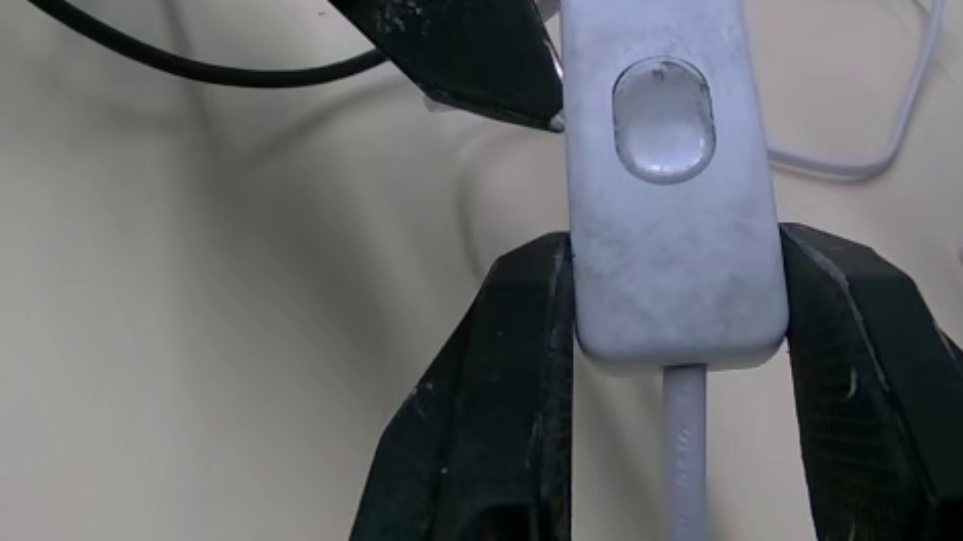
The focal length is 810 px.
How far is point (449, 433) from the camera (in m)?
0.066
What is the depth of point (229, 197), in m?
0.219
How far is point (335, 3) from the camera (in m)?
0.160
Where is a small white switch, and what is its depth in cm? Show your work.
Location: (666, 172)
Opposite edges: (615, 126), (712, 116)
Span in the image = √((712 − 615)² + (126 − 116)²) = 98 px
True span ≈ 1.2 cm
Depth = focal length × true span / span in the image = 810 × 1.2 / 98 = 9.9 cm
